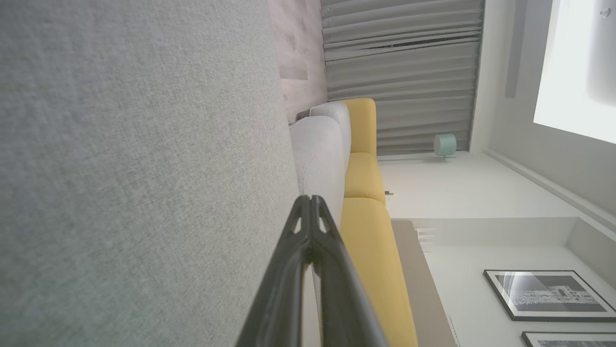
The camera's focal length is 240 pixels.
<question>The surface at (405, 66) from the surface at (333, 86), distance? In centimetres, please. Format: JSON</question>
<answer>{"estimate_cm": 99.7}</answer>
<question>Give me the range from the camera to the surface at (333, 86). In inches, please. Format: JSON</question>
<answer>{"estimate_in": 134.6}</answer>
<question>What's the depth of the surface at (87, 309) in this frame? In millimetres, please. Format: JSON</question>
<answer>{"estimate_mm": 92}</answer>
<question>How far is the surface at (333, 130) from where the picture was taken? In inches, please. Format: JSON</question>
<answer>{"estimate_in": 50.8}</answer>
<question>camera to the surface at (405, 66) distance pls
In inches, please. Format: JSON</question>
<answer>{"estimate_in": 124.4}</answer>
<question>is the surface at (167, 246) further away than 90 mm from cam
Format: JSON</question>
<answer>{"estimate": true}</answer>
